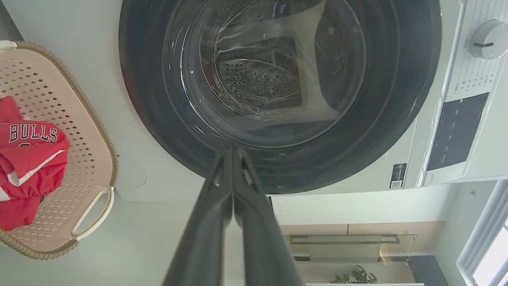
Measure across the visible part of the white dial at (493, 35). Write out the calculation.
Physical size ≈ 4.4 cm
Opposite edges: (487, 59), (497, 20)
Apparent size = √((497 - 487)² + (59 - 20)²) = 40 px
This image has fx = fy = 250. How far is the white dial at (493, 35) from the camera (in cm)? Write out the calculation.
Distance = focal length · physical size / apparent size = 250 · 4.4 / 40 = 27.5 cm
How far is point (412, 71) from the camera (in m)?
0.294
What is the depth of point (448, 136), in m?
0.352
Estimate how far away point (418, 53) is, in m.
0.284
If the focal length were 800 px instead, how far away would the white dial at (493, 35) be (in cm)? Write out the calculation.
Distance = focal length · physical size / apparent size = 800 · 4.4 / 40 = 88.0 cm
